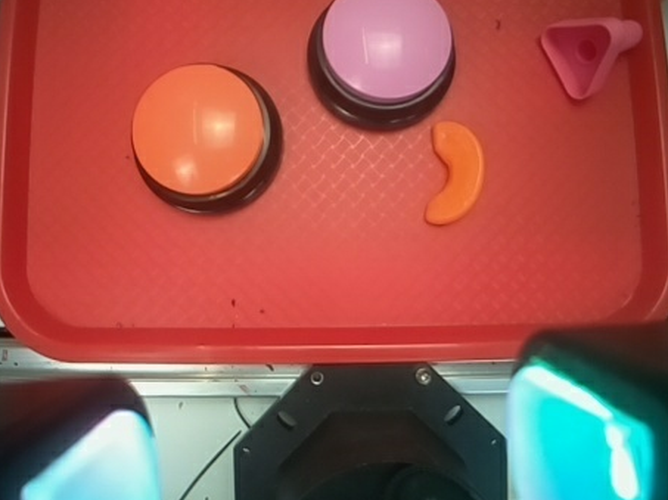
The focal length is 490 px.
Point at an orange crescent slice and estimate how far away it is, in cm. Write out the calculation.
Location: (454, 171)
Endpoints: (452, 222), (460, 124)
Apparent size = sqrt((460 - 452)^2 + (222 - 124)^2) = 98 px
Real size ≈ 5.8 cm
Depth = focal length * real size / apparent size = 490 * 5.8 / 98 = 29.0 cm
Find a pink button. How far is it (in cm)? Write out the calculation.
Location: (385, 40)
Endpoints: (317, 42), (451, 42)
Apparent size = 451 - 317 = 134 px
Real size ≈ 7.3 cm
Depth = focal length * real size / apparent size = 490 * 7.3 / 134 = 26.7 cm
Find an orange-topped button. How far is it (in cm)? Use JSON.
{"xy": [201, 132], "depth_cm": 25.5}
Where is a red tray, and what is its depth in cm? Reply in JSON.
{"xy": [329, 300], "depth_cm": 28.8}
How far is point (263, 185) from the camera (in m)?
0.29
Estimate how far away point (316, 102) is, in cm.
29.3
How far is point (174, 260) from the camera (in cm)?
28.7
